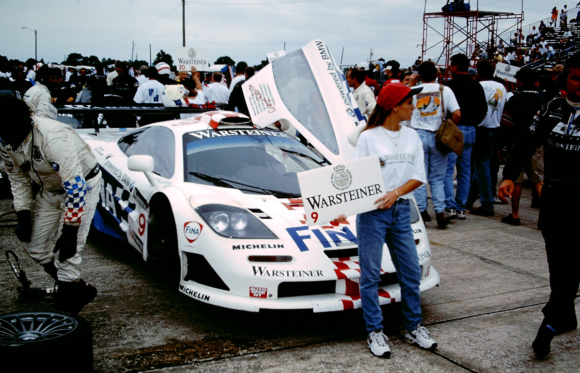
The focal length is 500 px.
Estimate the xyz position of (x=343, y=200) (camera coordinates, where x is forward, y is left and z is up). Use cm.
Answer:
(290, -31, -8)

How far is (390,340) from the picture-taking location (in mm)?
3221

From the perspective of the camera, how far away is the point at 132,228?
4.29 meters

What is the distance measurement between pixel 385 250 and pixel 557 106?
4.62 feet

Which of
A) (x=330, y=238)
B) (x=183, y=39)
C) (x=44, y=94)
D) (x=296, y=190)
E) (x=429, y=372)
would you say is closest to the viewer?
(x=429, y=372)

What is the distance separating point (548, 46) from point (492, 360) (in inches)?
883

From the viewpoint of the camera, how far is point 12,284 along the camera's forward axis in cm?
405

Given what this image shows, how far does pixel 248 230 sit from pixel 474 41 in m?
21.2

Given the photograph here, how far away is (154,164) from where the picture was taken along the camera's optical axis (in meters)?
4.25

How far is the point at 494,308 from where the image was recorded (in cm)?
375

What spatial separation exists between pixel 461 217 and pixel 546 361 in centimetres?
374

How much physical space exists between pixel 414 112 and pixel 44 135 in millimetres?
4345

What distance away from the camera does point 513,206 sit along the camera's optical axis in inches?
251

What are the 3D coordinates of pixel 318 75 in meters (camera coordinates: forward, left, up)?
(4.64, -0.26, 1.02)

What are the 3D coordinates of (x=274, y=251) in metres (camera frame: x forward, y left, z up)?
(3.16, 0.09, -0.41)

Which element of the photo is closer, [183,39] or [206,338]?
[206,338]

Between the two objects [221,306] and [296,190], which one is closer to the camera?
[221,306]

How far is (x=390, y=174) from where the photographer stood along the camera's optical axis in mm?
3003

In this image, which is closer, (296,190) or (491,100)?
(296,190)

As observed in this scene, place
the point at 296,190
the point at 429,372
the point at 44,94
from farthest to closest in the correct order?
the point at 44,94
the point at 296,190
the point at 429,372

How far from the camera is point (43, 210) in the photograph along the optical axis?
3.44 meters

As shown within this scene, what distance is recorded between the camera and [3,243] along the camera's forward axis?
17.2 feet

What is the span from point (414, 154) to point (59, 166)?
2171 mm
